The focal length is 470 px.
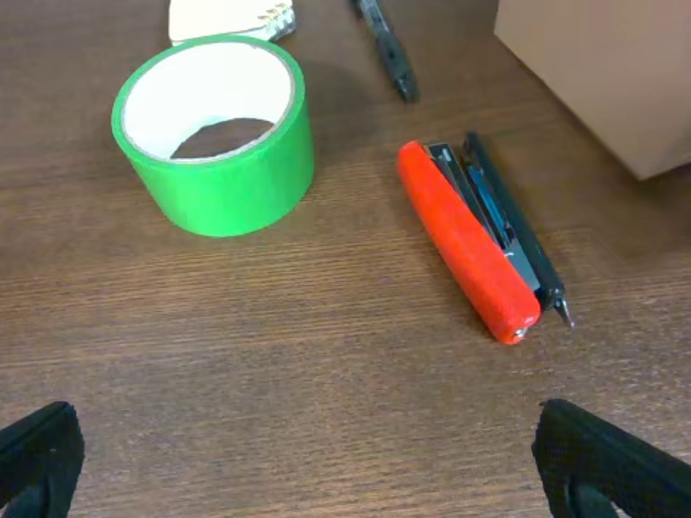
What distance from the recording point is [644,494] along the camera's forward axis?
0.227 ft

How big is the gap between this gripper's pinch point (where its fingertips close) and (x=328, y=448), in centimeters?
9.3

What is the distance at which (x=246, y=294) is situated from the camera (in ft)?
0.698

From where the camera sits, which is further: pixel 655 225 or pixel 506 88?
pixel 506 88

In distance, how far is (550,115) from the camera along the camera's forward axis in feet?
0.853

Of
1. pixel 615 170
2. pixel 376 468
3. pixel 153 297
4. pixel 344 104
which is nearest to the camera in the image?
pixel 376 468

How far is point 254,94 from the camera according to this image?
0.826 feet

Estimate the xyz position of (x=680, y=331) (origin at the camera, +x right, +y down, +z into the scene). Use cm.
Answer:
(13.6, 3.0, 19.8)

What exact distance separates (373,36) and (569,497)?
0.930ft

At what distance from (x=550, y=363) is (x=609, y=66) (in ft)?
0.464

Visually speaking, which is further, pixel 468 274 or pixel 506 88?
pixel 506 88

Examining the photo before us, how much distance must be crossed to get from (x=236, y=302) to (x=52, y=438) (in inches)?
5.12

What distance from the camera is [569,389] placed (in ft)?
0.617

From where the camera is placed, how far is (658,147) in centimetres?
21.9

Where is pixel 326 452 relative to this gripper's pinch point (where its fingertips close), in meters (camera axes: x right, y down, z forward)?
(-0.001, 0.040, 0.084)

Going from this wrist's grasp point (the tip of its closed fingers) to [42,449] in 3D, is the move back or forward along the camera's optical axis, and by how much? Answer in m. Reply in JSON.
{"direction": "back", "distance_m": 0.017}

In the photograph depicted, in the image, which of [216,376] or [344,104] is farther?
[344,104]

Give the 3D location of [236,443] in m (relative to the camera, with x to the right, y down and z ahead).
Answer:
(-0.043, 0.073, 0.181)

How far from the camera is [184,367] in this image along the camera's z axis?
7.73 inches

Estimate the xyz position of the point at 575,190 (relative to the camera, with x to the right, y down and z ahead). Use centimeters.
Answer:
(11.2, -3.3, 23.5)

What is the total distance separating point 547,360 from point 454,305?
4.2 cm

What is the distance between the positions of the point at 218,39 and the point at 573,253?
197mm

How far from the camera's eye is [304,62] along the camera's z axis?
11.47 inches

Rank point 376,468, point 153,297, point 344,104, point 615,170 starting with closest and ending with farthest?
point 376,468
point 153,297
point 615,170
point 344,104

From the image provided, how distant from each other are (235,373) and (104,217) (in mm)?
115

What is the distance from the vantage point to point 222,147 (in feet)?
0.847

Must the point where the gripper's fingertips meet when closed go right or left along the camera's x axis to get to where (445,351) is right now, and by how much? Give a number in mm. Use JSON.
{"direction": "right", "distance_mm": 48}
